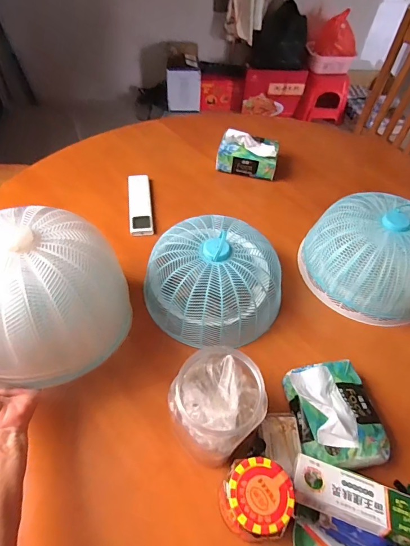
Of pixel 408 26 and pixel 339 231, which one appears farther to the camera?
pixel 408 26

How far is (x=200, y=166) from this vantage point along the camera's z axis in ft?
2.852

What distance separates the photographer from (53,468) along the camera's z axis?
0.467 m

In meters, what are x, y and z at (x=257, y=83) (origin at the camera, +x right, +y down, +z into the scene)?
(0.314, -1.147, 2.196)

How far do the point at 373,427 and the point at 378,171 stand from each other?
0.628m

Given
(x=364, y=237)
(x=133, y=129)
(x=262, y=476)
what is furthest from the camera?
(x=133, y=129)

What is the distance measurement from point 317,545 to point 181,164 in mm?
752

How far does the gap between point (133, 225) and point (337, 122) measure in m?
2.000

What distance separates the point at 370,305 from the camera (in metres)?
0.590

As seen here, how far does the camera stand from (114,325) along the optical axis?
0.492 meters

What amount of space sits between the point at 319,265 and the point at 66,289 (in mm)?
415

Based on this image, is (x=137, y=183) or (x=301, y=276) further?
(x=137, y=183)

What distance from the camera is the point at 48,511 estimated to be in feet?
1.445

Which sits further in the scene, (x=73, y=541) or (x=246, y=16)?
(x=246, y=16)

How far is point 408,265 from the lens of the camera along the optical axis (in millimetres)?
563

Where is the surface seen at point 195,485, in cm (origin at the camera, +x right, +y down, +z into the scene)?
(-1.3, 27.2, 46.6)

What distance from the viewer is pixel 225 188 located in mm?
828

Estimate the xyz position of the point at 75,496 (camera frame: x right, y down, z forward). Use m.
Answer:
(-0.161, 0.278, 0.452)

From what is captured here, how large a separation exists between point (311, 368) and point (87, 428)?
1.045 feet

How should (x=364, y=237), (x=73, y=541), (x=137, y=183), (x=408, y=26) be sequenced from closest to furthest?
(x=73, y=541) < (x=364, y=237) < (x=137, y=183) < (x=408, y=26)

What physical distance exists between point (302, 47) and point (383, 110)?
39.18 inches

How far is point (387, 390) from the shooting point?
566 millimetres

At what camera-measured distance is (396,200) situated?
624 mm
